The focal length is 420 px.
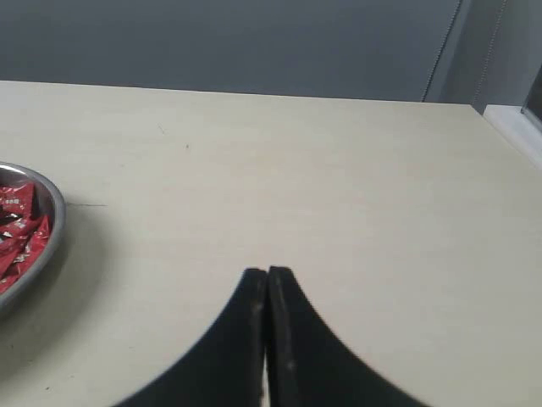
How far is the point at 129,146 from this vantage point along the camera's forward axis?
513 millimetres

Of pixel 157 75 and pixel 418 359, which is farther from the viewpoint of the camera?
pixel 157 75

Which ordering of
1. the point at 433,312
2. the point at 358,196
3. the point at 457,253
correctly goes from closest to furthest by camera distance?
the point at 433,312
the point at 457,253
the point at 358,196

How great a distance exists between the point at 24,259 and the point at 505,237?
0.433m

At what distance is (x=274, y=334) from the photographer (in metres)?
0.087

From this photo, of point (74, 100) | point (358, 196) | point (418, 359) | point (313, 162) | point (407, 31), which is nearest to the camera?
point (418, 359)

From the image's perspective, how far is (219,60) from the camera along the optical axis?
85.2 cm

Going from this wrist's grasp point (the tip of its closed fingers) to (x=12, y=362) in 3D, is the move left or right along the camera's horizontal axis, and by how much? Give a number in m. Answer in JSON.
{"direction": "left", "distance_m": 0.170}

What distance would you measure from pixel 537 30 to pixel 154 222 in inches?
27.48

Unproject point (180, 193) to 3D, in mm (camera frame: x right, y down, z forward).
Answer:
(-94, 9, 441)

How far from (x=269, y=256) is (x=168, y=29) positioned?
60.5cm

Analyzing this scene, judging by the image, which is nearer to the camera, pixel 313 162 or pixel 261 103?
pixel 313 162

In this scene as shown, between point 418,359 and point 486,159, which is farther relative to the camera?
point 486,159

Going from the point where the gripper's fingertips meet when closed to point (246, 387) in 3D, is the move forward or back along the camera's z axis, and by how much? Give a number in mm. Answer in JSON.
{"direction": "back", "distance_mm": 57}

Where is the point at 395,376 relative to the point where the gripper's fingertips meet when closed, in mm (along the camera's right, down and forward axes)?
(87, 100, 170)

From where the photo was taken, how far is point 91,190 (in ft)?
1.430

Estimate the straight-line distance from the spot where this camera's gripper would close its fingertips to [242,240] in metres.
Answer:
0.272

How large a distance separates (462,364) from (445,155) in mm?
308

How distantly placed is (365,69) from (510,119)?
316 mm

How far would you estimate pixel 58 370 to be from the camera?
27.7 centimetres

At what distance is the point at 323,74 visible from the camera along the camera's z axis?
87.1 centimetres

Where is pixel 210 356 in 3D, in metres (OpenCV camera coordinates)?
(-0.010, 0.030, 0.073)

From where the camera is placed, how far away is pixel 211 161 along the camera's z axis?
49.7cm

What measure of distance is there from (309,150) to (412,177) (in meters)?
0.128

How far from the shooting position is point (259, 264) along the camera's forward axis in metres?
0.367

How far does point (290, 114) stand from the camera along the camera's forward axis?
61.6cm

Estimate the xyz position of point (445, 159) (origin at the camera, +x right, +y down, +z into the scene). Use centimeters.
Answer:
(22.5, -3.2, 53.6)
